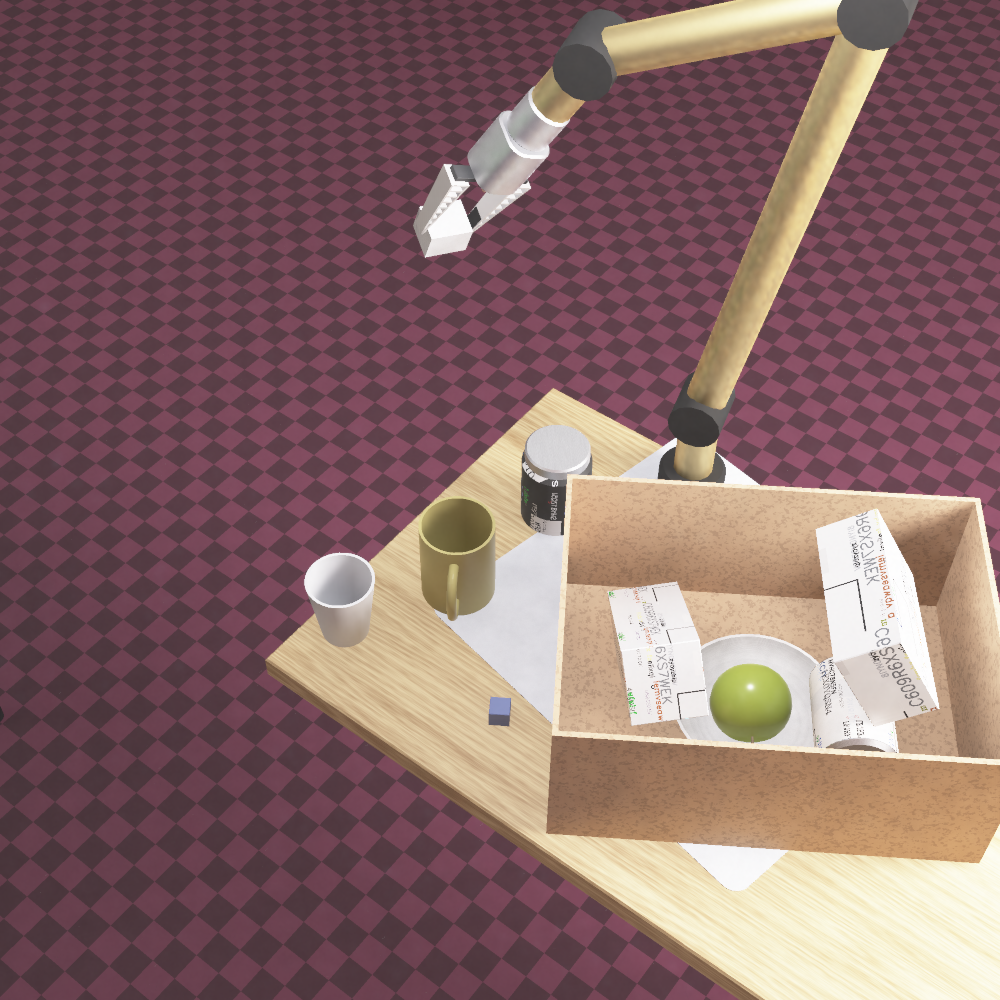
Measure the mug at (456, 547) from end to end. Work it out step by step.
Actual size ≈ 12.8 cm
Opposite edges: (456, 496), (456, 618)
Apparent size = 618 - 496 = 122 px
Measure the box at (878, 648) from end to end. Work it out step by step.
Actual size ≈ 19.0 cm
Opposite edges: (853, 517), (893, 721)
Apparent size = sqrt((893 - 853)^2 + (721 - 517)^2) = 208 px
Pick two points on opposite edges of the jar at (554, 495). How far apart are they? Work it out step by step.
Actual size ≈ 12.1 cm
Opposite edges: (551, 535), (560, 425)
Apparent size = sqrt((560 - 551)^2 + (535 - 425)^2) = 110 px
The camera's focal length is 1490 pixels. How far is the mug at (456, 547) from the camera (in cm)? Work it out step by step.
Distance from the camera = focal length * actual size / apparent size = 1490 * 12.8 / 122 = 156.3 cm
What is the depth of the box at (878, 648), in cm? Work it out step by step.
Distance from the camera = focal length * actual size / apparent size = 1490 * 19.0 / 208 = 136.1 cm
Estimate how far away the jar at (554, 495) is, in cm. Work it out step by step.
Distance from the camera = focal length * actual size / apparent size = 1490 * 12.1 / 110 = 163.9 cm
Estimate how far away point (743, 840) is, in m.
1.371
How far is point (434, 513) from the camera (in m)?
1.533
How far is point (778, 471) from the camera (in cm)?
272.0
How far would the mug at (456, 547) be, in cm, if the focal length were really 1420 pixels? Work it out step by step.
Distance from the camera = focal length * actual size / apparent size = 1420 * 12.8 / 122 = 149.0 cm
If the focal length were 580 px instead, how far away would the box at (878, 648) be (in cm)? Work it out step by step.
Distance from the camera = focal length * actual size / apparent size = 580 * 19.0 / 208 = 53.0 cm
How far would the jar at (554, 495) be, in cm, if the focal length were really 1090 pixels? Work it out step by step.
Distance from the camera = focal length * actual size / apparent size = 1090 * 12.1 / 110 = 119.9 cm
